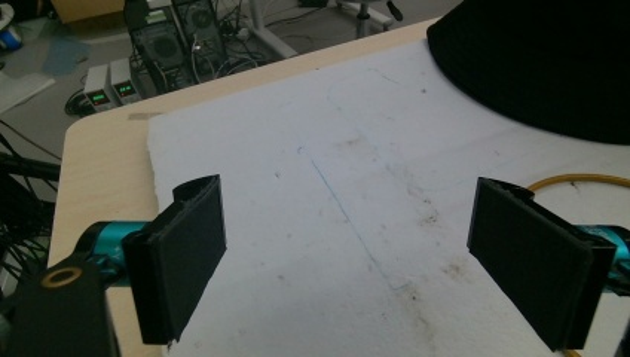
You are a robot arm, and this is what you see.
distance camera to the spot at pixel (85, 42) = 1.92 meters
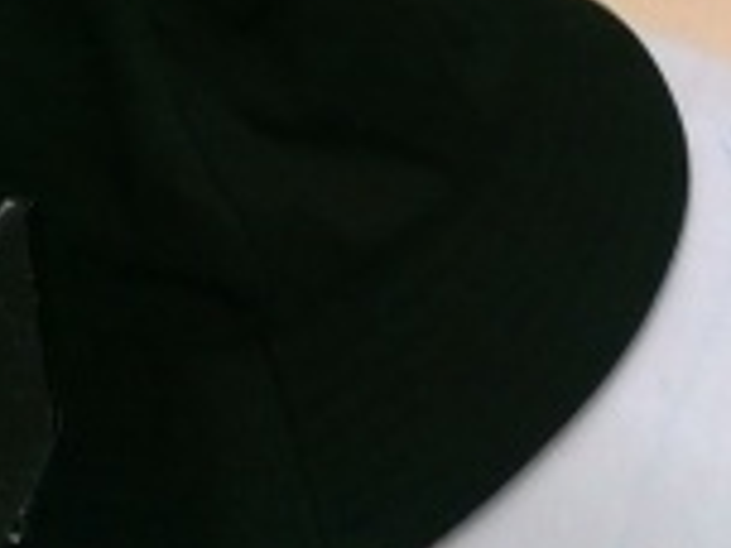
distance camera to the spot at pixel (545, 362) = 0.26 meters
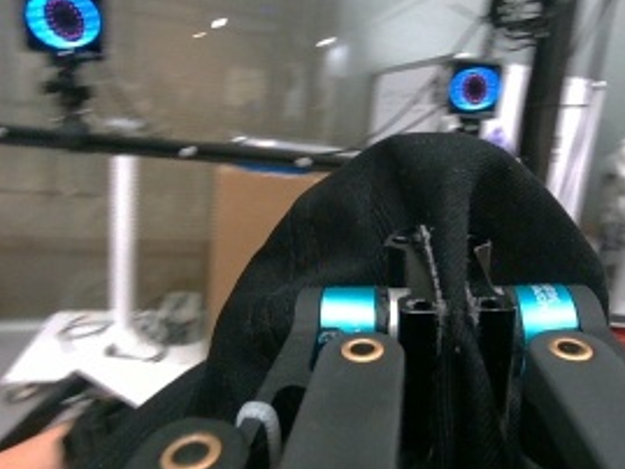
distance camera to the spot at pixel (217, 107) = 2.18 meters
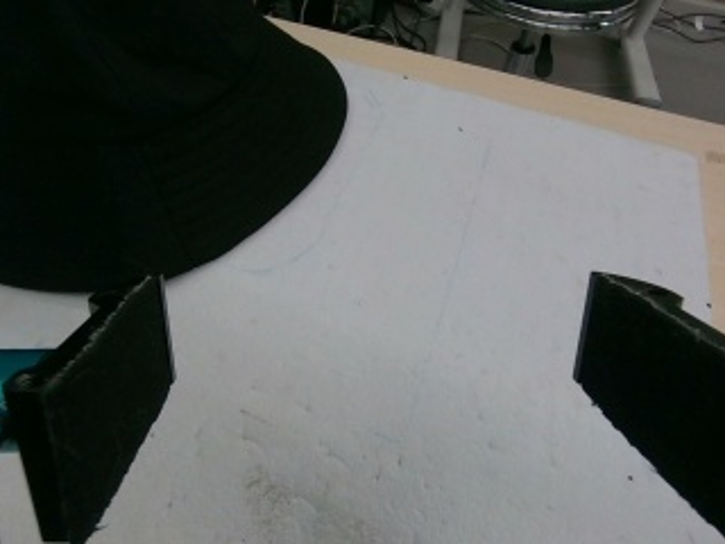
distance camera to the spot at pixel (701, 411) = 0.08 meters
